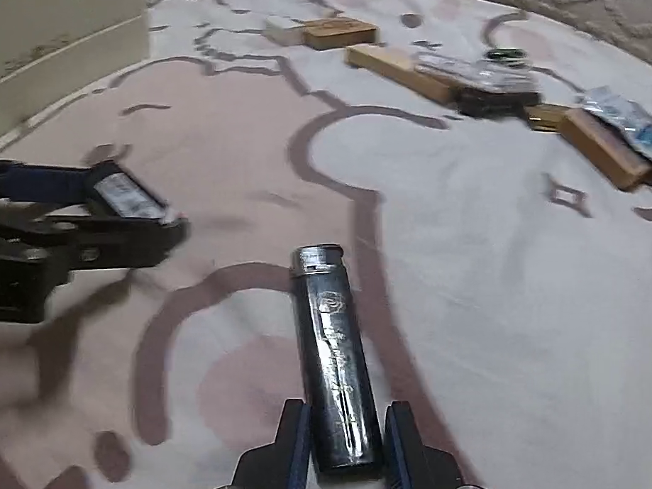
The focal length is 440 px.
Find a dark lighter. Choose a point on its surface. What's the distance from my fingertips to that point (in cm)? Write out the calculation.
Where the fingertips would meet: at (353, 424), depth: about 12.9 cm
Dark lighter: at (335, 341), depth: about 12.8 cm
Forward = object depth - fingertip depth = 12.8 - 12.9 = -0.1 cm
Right of the fingertips: about -0.5 cm
Down from the fingertips: about -2.5 cm
Distance = sqrt(forward^2 + right^2 + down^2) = sqrt((-0.1)^2 + (-0.5)^2 + (-2.5)^2) = 2.6 cm
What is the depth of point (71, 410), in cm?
11.3
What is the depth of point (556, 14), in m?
0.545
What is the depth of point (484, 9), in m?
0.369
